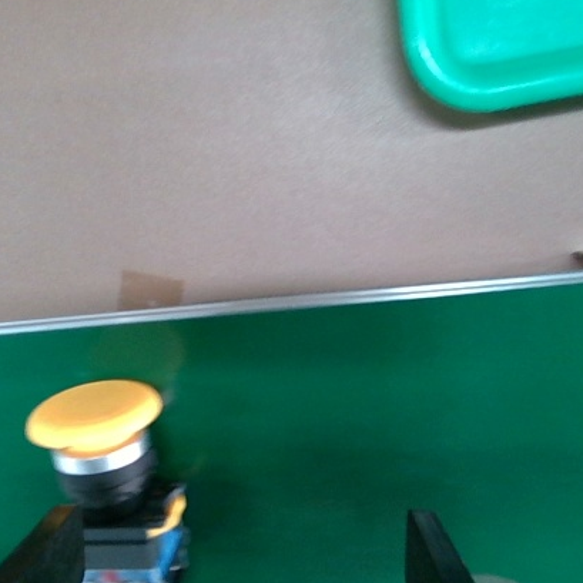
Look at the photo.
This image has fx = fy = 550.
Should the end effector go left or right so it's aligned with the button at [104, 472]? left
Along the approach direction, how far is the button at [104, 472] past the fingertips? 1.2 centimetres
